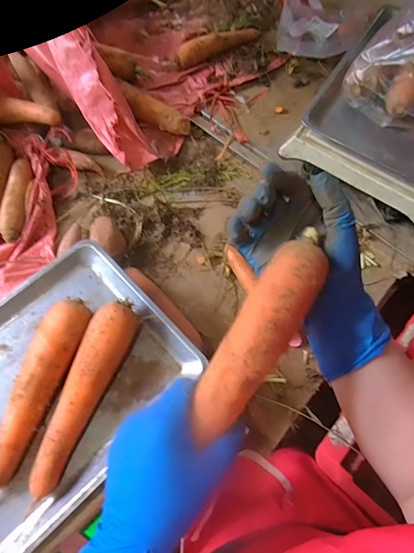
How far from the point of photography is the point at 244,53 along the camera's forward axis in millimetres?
723

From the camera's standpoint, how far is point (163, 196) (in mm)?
623

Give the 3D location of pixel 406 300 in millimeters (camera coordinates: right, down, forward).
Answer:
(329, 39, 588)

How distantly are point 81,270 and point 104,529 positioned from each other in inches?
12.47

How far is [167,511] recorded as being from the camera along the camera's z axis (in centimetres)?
22.2

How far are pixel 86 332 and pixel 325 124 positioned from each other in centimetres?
45.6

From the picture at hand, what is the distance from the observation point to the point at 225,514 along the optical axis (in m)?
0.35

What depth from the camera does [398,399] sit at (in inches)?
11.79

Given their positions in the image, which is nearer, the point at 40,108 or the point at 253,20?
the point at 40,108

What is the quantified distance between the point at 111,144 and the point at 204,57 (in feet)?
0.95

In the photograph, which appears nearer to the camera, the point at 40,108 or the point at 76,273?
the point at 76,273

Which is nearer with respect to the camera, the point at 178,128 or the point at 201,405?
the point at 201,405

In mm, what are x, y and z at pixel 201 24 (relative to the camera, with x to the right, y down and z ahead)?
(-12, -532, 754)

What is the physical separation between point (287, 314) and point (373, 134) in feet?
1.39

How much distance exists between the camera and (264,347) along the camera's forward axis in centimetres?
25.0

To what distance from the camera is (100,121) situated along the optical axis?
606 millimetres

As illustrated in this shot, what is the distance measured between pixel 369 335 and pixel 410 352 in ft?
1.16

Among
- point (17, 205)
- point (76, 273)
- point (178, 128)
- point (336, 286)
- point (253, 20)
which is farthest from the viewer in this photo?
point (253, 20)

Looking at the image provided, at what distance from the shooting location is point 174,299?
1.841 feet

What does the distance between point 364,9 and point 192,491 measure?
3.218 feet

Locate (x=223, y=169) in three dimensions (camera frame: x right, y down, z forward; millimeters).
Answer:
(30, -193, 644)

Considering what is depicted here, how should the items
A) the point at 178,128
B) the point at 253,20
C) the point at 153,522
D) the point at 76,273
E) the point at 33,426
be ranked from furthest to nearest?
the point at 253,20, the point at 178,128, the point at 76,273, the point at 33,426, the point at 153,522

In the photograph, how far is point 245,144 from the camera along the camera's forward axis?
0.65m
